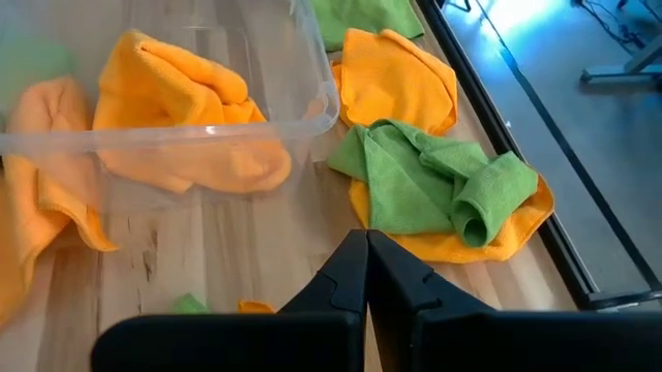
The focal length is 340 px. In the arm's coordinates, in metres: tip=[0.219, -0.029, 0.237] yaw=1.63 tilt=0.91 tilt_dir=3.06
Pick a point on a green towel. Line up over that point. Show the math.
Green towel: at (445, 190)
Going straight down, the gripper lands at: (301, 336)
Error right in the picture ≈ 0.152 m
Error up in the picture ≈ 0.152 m
Picture right, in the arm's axes = (cos(yaw), sin(yaw)) = (cos(1.63), sin(1.63)) = (-0.059, 0.998)
Picture up, in the arm's axes = (-sin(yaw), cos(yaw)) = (-0.998, -0.059)
Move = error right × picture right + error up × picture up = 0.152 × (-0.059, 0.998) + 0.152 × (-0.998, -0.059) = (-0.161, 0.143) m
Target = tip + move = (0.219, -0.029) + (-0.161, 0.143) = (0.058, 0.114) m
Distance to move = √((-0.161)² + 0.143²) = 0.215 m
Already lined up (within 0.02 m)? 0.215 ≥ 0.02, so no
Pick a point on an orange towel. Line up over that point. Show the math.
Orange towel: at (167, 88)
Going straight down, the gripper lands at: (301, 336)
Error right in the picture ≈ -0.149 m
Error up in the picture ≈ 0.205 m
Picture right, in the arm's axes = (cos(yaw), sin(yaw)) = (cos(1.63), sin(1.63)) = (-0.059, 0.998)
Picture up, in the arm's axes = (-sin(yaw), cos(yaw)) = (-0.998, -0.059)
Move = error right × picture right + error up × picture up = -0.149 × (-0.059, 0.998) + 0.205 × (-0.998, -0.059) = (-0.196, -0.161) m
Target = tip + move = (0.219, -0.029) + (-0.196, -0.161) = (0.023, -0.190) m
Distance to move = √((-0.196)² + (-0.161)²) = 0.254 m
Already lined up (within 0.02 m)? 0.254 ≥ 0.02, so no
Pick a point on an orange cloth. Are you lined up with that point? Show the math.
Orange cloth: at (396, 86)
Going straight down, the gripper lands at: (301, 336)
Error right in the picture ≈ 0.112 m
Error up in the picture ≈ 0.319 m
Picture right, in the arm's axes = (cos(yaw), sin(yaw)) = (cos(1.63), sin(1.63)) = (-0.059, 0.998)
Picture up, in the arm's axes = (-sin(yaw), cos(yaw)) = (-0.998, -0.059)
Move = error right × picture right + error up × picture up = 0.112 × (-0.059, 0.998) + 0.319 × (-0.998, -0.059) = (-0.325, 0.093) m
Target = tip + move = (0.219, -0.029) + (-0.325, 0.093) = (-0.106, 0.064) m
Distance to move = √((-0.325)² + 0.093²) = 0.338 m
Lined up (within 0.02 m)? 0.338 ≥ 0.02, so no
